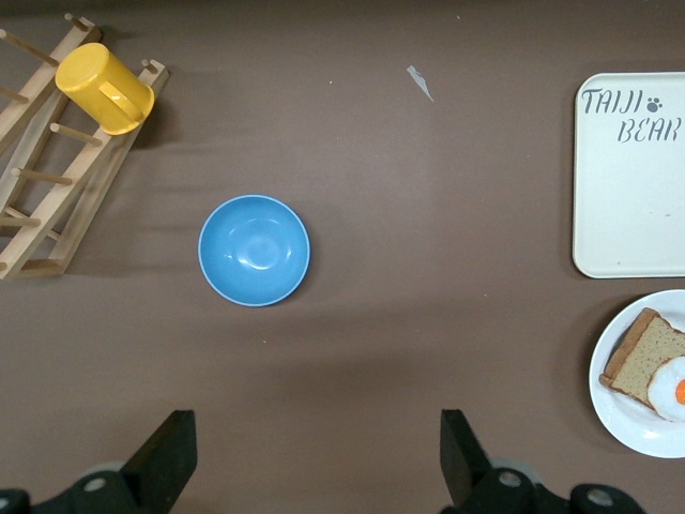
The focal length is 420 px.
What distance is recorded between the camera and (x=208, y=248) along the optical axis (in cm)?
50.4

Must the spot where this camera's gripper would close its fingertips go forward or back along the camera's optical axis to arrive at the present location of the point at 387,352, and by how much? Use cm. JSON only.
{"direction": "forward", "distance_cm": 39.3}

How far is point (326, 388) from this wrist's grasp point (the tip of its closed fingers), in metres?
0.410

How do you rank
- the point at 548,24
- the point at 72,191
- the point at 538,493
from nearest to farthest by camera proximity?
the point at 538,493 < the point at 72,191 < the point at 548,24

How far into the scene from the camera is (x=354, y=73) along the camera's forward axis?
53.5 cm

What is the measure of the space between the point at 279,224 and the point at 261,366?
0.636 feet

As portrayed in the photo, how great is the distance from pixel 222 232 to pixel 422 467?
41.3 centimetres

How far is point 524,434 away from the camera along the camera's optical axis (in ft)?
1.851

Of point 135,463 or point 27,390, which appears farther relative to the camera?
point 27,390

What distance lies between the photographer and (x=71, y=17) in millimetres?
502

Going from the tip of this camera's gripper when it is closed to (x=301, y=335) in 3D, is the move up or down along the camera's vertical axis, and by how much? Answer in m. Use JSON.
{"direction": "down", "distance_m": 0.036}

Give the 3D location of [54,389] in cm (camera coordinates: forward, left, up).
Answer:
(55.9, 39.7, -17.3)

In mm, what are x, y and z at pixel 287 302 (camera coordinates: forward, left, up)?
(553, 78, -54)

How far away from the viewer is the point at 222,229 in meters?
0.511

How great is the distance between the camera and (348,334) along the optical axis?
555 mm

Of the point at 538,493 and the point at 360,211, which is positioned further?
the point at 360,211

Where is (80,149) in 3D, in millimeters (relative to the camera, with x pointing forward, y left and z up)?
(539, 348, 148)

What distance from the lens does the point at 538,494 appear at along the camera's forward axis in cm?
10.0

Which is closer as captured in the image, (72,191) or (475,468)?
(475,468)

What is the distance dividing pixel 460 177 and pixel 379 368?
10.89 inches

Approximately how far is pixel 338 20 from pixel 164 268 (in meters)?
0.395

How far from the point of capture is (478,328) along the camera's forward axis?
21.87 inches

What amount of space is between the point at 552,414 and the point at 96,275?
64.5cm

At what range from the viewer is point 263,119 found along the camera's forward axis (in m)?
0.538

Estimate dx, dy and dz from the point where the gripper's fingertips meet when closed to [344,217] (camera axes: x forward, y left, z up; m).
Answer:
(0.382, -0.008, 0.120)

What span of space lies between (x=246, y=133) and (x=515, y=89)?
13.97 inches

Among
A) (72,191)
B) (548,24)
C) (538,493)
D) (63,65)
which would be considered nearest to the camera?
(538,493)
